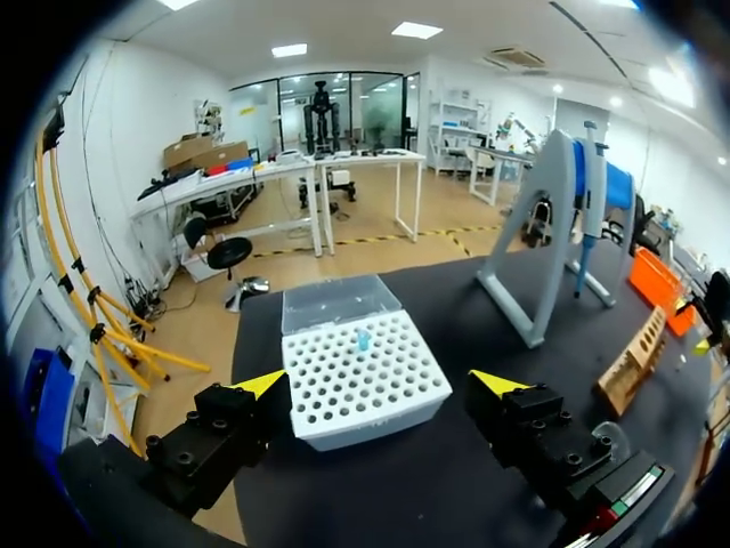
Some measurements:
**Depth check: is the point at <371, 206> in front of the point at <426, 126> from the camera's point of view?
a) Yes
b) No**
a) Yes

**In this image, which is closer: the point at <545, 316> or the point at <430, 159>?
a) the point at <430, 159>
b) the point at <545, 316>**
b) the point at <545, 316>

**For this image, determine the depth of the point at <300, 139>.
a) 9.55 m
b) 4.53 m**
b) 4.53 m

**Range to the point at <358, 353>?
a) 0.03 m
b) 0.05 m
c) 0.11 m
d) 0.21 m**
d) 0.21 m

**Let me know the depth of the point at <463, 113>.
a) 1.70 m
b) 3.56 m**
b) 3.56 m

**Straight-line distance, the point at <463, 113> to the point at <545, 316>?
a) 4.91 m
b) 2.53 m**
a) 4.91 m

